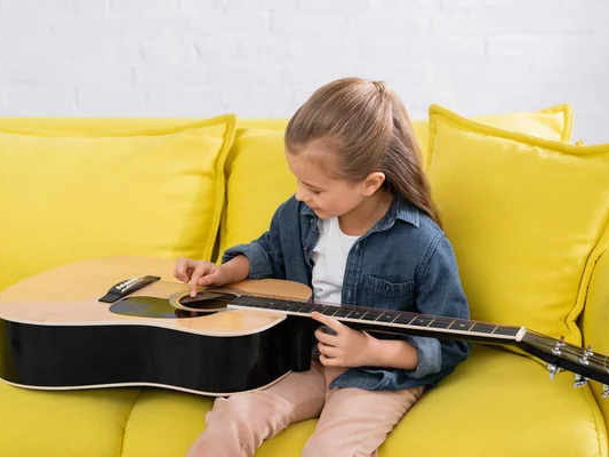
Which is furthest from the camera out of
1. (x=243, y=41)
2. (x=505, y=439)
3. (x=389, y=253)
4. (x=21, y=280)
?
(x=243, y=41)

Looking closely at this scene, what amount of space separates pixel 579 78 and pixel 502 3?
0.34 metres

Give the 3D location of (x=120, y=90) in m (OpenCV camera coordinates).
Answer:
(-0.60, -0.45, 2.59)

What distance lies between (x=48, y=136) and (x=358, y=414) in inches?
44.0

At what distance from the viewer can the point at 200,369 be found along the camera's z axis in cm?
140

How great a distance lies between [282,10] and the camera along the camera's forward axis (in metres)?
2.46

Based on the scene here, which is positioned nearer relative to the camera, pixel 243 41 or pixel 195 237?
pixel 195 237

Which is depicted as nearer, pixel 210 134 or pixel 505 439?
pixel 505 439

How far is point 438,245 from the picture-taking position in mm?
1482

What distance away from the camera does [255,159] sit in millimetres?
1931

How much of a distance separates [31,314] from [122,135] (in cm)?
63

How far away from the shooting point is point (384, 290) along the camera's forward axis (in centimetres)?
149

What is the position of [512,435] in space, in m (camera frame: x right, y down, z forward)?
(0.34, 0.33, 1.27)

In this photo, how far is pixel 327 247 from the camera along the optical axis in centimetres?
158

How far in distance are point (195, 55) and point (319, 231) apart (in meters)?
1.15

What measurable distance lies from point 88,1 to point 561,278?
5.77 ft

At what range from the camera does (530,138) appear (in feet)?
5.34

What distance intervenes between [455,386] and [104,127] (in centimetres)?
117

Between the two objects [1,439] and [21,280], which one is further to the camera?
[21,280]

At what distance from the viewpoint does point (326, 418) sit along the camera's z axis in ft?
4.50

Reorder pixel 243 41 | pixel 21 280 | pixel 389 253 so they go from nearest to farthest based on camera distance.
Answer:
1. pixel 389 253
2. pixel 21 280
3. pixel 243 41

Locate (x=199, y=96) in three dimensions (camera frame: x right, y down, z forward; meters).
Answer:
(-0.34, -0.43, 2.57)

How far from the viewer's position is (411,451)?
4.24ft
